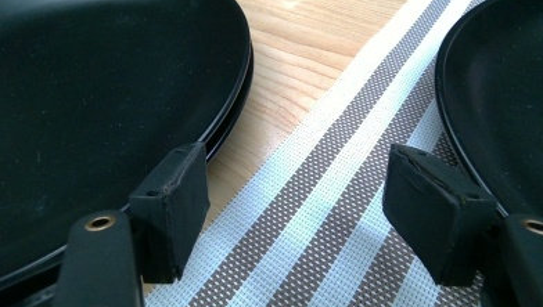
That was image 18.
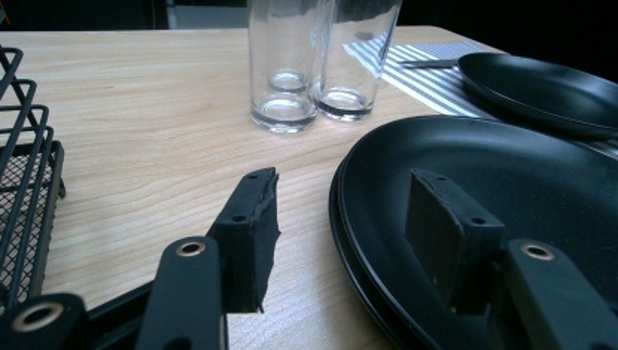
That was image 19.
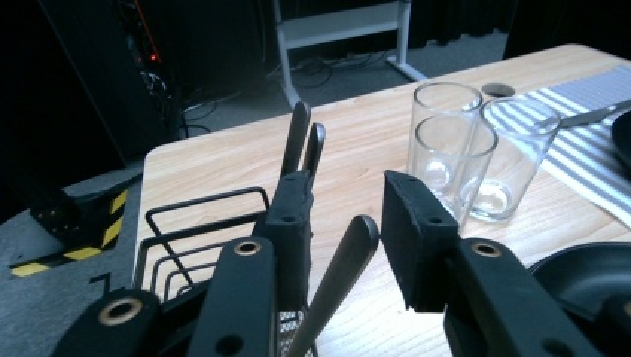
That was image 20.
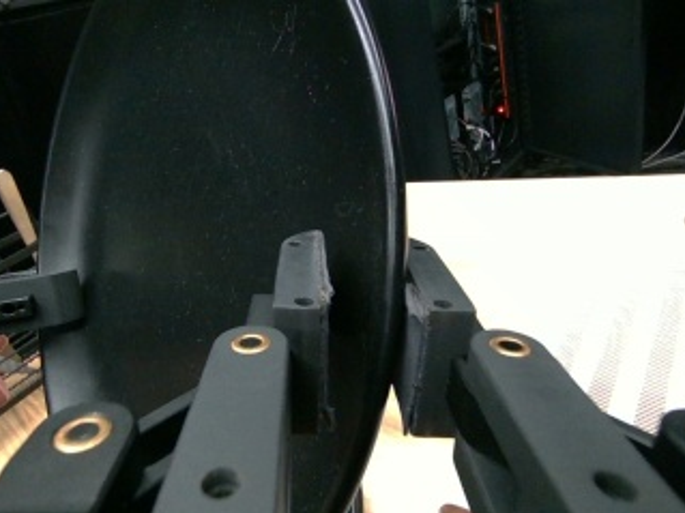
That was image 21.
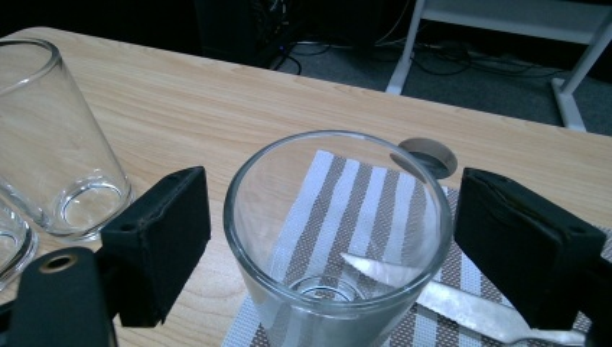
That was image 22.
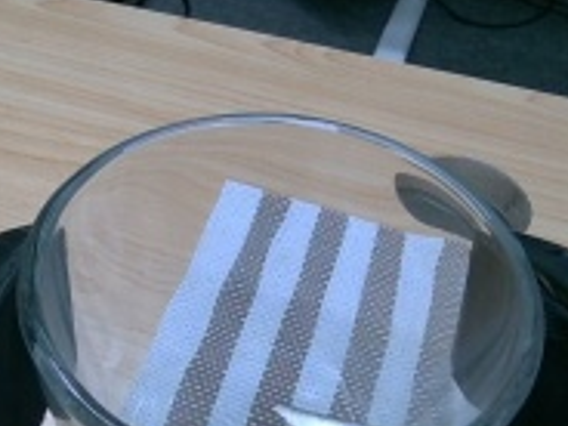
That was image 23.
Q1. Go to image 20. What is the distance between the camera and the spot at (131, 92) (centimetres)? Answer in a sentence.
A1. Along the camera's viewing axis, the spot at (131, 92) is 125.8 cm out.

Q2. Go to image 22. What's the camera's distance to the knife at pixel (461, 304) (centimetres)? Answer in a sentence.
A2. Seen from the camera, the knife at pixel (461, 304) lies at a depth of 17.3 cm.

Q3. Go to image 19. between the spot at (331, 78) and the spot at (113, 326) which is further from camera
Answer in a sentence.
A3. Comparing the spot at (113, 326) and the spot at (331, 78), the more distant object is the spot at (331, 78).

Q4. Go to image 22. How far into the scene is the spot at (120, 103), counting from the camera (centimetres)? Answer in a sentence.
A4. The distance between the lens and the spot at (120, 103) is 31.3 cm.

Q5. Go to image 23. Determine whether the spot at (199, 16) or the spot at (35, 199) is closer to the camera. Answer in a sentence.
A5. Comparing the spot at (199, 16) with the spot at (35, 199), the nearer to the camera is the spot at (35, 199).

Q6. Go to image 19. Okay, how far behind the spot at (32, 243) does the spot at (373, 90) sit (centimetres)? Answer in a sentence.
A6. Behind the spot at (32, 243), at a greater camera distance, sits the spot at (373, 90), by 13.0 cm.

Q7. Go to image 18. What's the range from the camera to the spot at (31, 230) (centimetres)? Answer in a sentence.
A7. The distance between the lens and the spot at (31, 230) is 9.6 cm.

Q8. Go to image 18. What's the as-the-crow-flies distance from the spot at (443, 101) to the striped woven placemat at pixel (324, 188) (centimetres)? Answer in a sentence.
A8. The real-world distance between the spot at (443, 101) and the striped woven placemat at pixel (324, 188) is approximately 5.8 cm.

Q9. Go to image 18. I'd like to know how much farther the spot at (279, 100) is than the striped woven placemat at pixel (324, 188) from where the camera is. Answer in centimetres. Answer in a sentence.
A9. The front-to-back separation from the striped woven placemat at pixel (324, 188) back to the spot at (279, 100) is 3.5 cm.

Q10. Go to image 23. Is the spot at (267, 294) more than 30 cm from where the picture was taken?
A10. nope

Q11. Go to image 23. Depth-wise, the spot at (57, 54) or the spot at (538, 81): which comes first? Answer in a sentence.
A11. Comparing the spot at (57, 54) with the spot at (538, 81), the nearer to the camera is the spot at (57, 54).

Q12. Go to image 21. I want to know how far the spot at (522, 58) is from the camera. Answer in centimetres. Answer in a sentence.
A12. The estimated depth of the spot at (522, 58) from the camera is 182.6 cm.

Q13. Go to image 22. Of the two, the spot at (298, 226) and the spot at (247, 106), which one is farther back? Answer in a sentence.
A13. Of the spot at (298, 226) and the spot at (247, 106), the more remote from the camera is the spot at (247, 106).

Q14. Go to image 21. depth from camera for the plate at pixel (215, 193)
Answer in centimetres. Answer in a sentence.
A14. Relative to the camera, the plate at pixel (215, 193) sits at a depth of 16.8 cm.

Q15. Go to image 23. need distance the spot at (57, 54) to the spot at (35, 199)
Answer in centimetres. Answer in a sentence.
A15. The spot at (35, 199) lies at a distance from the spot at (57, 54) of about 9.8 cm.

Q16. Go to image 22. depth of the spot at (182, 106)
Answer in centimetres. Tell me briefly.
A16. The scene depth at the spot at (182, 106) is 30.9 cm.

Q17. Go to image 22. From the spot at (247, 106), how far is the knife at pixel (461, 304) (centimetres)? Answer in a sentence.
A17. The spot at (247, 106) and the knife at pixel (461, 304) sit about 24.2 cm from each other.

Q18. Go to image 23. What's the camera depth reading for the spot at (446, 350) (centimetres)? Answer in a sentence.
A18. Along the camera's viewing axis, the spot at (446, 350) is 10.0 cm out.

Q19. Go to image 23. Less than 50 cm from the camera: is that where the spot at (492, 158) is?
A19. yep

